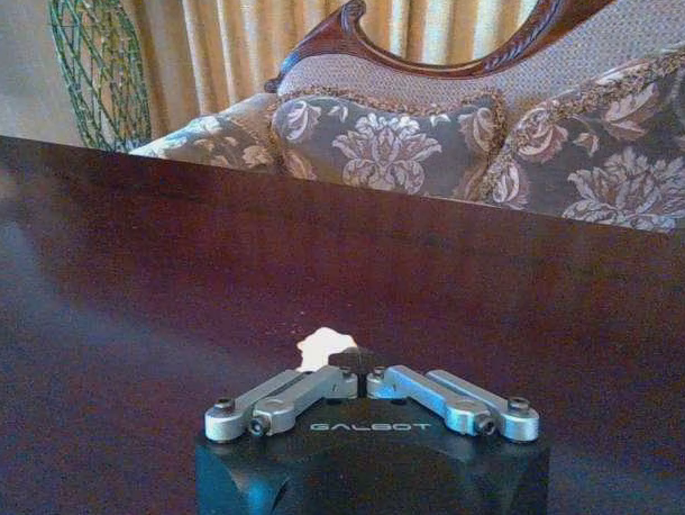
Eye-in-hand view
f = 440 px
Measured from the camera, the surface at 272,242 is 319 millimetres away.
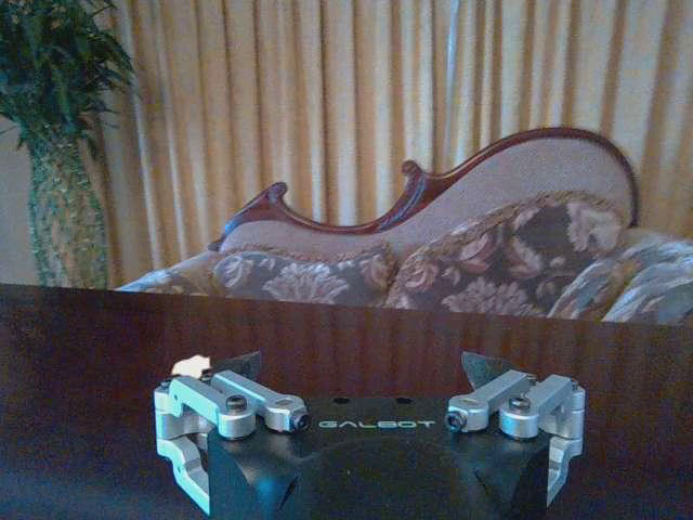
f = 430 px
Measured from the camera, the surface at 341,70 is 2119 millimetres away.
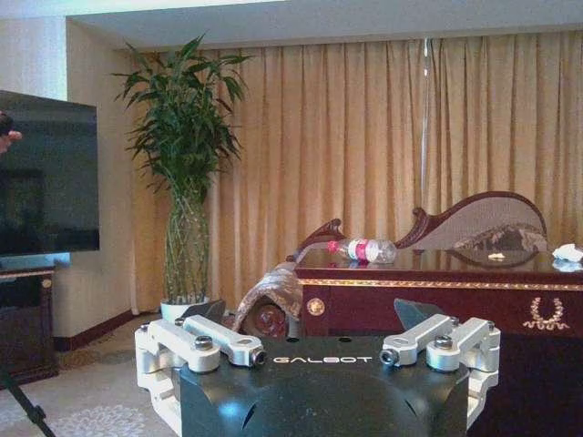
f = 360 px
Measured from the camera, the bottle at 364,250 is 975 millimetres away.
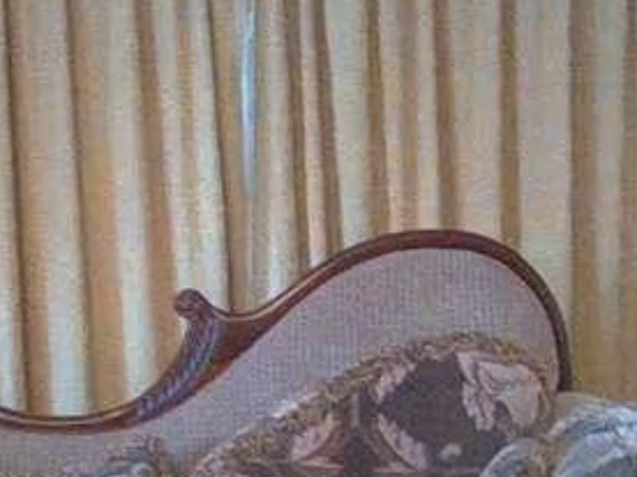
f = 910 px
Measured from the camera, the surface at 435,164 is 2543 millimetres away.
